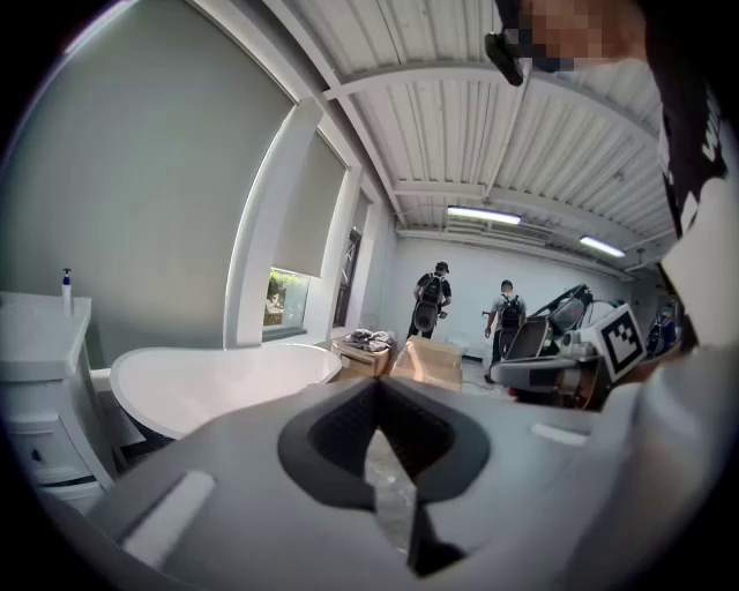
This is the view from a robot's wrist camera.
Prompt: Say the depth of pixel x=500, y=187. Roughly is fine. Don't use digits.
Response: one hundred ninety centimetres

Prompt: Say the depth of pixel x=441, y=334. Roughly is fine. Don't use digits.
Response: three hundred fifty-eight centimetres

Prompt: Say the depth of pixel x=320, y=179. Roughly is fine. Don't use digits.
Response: one hundred fifty-three centimetres

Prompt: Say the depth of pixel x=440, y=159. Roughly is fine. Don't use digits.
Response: one hundred eighty centimetres

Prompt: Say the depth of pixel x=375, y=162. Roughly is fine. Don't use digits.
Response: one hundred eighty-seven centimetres

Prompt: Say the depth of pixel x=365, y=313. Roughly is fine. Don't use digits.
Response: two hundred eighty-three centimetres

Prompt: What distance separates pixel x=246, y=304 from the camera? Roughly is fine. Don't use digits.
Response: ninety-seven centimetres

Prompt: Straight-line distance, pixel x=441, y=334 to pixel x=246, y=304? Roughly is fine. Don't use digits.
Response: three hundred fifty-four centimetres

